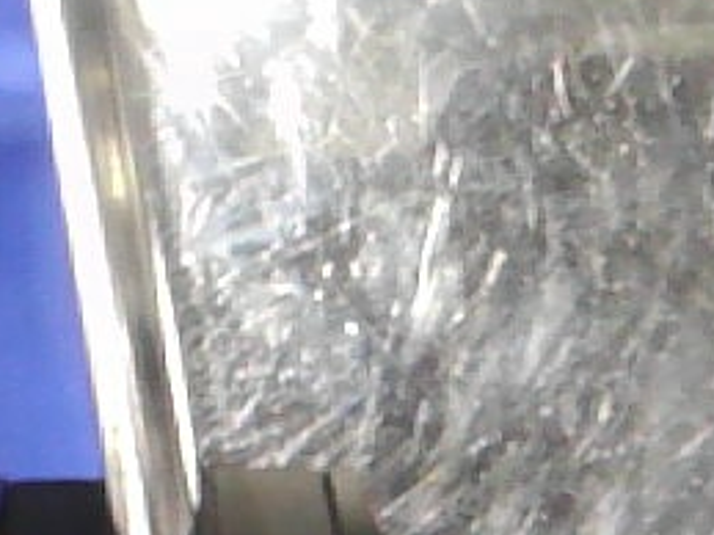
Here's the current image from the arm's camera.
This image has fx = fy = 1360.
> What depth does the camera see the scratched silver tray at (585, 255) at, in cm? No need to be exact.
approximately 19 cm
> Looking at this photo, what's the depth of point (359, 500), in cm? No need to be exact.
approximately 10 cm
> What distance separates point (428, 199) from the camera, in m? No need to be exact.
approximately 0.18 m
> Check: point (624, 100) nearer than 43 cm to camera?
yes
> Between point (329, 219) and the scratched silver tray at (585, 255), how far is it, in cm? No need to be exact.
approximately 3 cm
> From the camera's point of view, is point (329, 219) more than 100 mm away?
yes
